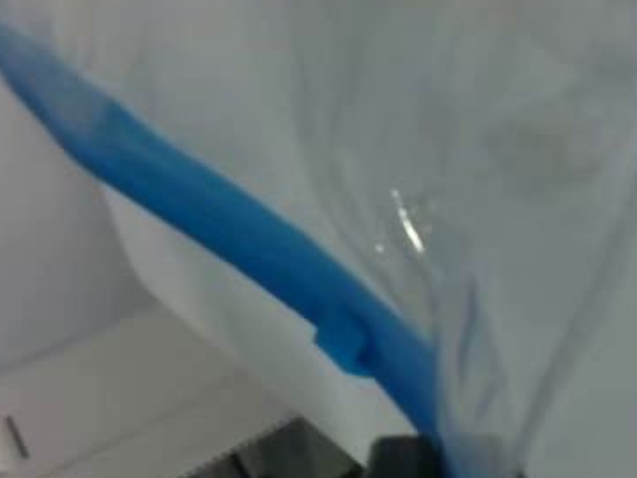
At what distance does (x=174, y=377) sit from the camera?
126.1 cm

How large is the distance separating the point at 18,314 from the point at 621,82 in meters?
0.794

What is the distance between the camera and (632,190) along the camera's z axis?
0.836 ft

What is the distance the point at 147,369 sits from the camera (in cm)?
123.6

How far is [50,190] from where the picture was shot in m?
0.899

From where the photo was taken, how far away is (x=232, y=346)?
678mm

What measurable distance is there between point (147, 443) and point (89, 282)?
37.8 cm

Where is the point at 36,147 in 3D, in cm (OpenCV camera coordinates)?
(-22.3, -7.2, 87.3)

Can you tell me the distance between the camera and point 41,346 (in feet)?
3.218

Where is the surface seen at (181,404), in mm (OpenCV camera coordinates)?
(-163, 197, 1289)

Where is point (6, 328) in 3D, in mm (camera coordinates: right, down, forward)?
(-271, 78, 960)

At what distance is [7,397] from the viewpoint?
117.3cm

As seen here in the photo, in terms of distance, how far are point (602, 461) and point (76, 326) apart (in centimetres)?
74.5

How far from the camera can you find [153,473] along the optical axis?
1.319m

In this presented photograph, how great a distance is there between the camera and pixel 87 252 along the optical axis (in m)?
0.955

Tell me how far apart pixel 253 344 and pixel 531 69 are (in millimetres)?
388

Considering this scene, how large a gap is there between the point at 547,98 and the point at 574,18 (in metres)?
0.025

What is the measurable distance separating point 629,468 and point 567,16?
0.134 meters
